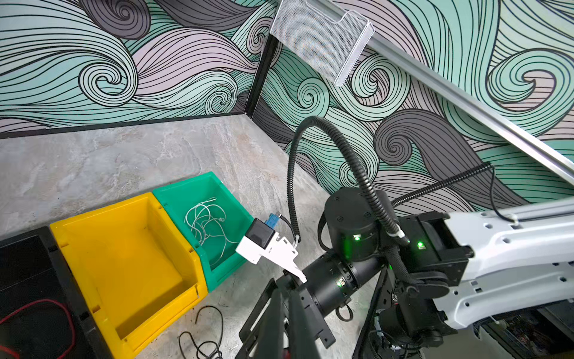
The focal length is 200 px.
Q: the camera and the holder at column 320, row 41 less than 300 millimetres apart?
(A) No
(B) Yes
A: (A)
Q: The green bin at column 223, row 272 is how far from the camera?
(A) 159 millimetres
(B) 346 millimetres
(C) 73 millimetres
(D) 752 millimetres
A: (B)
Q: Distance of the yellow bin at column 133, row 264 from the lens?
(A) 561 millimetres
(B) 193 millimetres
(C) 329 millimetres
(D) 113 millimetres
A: (C)
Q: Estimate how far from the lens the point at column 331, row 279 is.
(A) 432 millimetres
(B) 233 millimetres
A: (B)
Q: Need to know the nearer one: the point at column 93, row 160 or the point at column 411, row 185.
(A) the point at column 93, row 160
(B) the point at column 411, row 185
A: (A)
